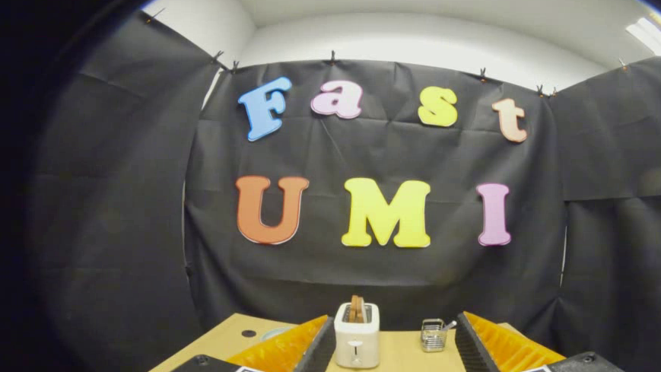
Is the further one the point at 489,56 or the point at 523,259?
the point at 489,56

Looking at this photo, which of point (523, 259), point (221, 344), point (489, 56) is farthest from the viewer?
point (489, 56)

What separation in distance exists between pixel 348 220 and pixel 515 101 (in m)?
1.079

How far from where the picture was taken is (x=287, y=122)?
1.078 m

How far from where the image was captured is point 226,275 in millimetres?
938

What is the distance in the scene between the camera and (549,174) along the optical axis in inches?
32.73

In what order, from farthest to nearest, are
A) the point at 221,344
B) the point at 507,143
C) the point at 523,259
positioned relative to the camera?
the point at 507,143, the point at 523,259, the point at 221,344

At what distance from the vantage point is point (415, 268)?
83.7cm

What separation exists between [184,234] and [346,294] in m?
0.805

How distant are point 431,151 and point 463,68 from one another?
0.635m

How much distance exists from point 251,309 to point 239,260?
0.238 m

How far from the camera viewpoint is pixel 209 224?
100.4 centimetres

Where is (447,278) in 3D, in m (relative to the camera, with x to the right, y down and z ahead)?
(0.433, 0.400, 0.802)

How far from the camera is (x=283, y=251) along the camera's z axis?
0.930 meters

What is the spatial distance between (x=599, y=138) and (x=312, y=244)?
1359mm

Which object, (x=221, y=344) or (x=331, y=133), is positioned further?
(x=331, y=133)

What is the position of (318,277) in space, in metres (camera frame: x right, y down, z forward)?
(-0.059, 0.387, 0.884)

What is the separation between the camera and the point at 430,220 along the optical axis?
2.891 ft

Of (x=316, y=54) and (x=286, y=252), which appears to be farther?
(x=316, y=54)

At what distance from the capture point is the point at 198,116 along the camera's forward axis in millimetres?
1148

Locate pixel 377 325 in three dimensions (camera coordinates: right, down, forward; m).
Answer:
(0.101, 0.399, 0.527)

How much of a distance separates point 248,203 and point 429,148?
2.575 feet

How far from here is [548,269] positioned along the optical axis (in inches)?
28.43
